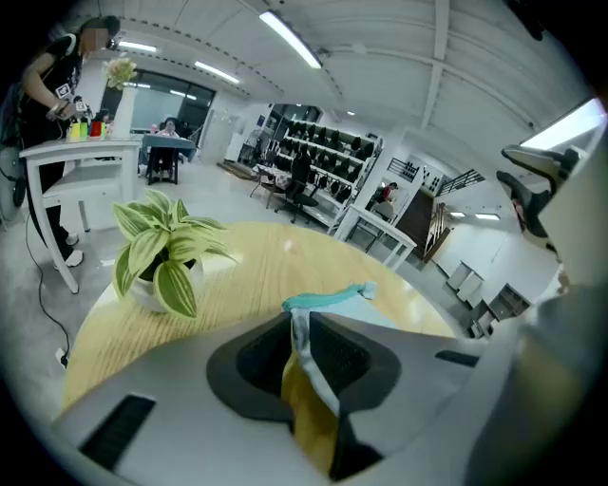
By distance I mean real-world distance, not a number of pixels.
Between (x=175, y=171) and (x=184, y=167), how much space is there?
1.515 m

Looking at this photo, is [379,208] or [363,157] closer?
[363,157]

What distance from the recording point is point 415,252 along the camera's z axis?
3.921 metres

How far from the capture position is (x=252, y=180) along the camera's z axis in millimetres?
3862

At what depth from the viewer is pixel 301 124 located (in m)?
2.473

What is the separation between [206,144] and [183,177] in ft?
8.264

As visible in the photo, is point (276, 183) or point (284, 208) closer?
point (276, 183)

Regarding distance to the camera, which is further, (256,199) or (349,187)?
(256,199)

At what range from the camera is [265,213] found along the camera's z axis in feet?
7.487

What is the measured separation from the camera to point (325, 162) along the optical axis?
2.475 meters

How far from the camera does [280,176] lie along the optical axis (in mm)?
2225

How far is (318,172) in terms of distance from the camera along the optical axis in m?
2.566

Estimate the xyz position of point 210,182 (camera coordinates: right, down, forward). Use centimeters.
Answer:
(-187.0, -124.5, 251.1)

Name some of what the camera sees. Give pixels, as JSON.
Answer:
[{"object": "pouch fabric", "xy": [327, 300]}, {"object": "plant", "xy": [161, 250]}]

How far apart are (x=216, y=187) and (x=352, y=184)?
251.3 cm

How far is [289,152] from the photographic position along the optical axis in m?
2.785

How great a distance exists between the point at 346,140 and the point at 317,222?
5.561 feet

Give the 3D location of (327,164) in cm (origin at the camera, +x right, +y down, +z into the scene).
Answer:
(46.0, -147.9, 246.9)
